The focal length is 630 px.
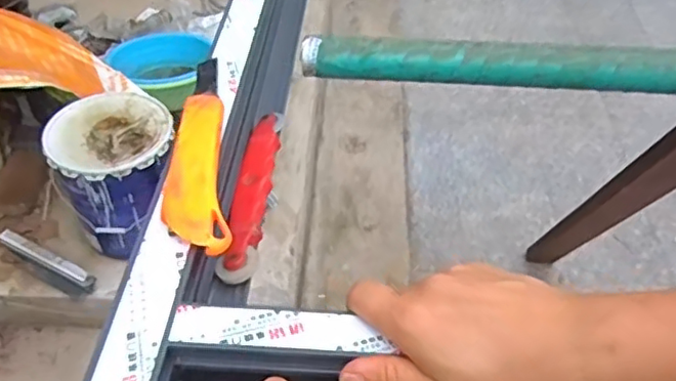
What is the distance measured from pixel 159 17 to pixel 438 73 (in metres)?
1.80

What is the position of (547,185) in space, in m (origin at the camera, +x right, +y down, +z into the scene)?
(0.655, -0.014, 1.966)

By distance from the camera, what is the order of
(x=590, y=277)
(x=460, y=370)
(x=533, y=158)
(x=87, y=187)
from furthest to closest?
(x=533, y=158), (x=590, y=277), (x=87, y=187), (x=460, y=370)

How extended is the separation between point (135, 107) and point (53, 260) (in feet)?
1.38

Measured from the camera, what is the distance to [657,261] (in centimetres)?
176.7

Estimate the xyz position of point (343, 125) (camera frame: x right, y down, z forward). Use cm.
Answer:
(2.0, -22.8, 220.7)

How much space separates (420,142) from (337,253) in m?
0.57

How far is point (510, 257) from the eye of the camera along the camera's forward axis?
1.83 meters

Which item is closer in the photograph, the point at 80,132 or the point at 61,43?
the point at 80,132

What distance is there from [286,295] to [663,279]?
1032 mm

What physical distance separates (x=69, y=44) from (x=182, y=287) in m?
1.70

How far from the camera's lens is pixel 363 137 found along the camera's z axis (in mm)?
2177

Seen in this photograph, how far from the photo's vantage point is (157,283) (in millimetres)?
373

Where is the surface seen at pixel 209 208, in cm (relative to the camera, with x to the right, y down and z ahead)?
(-8.1, 1.1, 39.6)

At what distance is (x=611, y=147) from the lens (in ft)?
7.11

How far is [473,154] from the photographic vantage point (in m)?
2.10

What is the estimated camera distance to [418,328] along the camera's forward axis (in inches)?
12.43

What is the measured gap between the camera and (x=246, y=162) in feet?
1.71

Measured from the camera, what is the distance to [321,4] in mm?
2475

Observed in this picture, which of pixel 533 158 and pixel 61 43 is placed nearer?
pixel 61 43

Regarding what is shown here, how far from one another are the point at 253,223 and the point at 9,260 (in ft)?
4.44

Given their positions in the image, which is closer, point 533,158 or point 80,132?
point 80,132

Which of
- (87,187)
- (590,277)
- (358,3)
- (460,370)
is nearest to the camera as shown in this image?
(460,370)
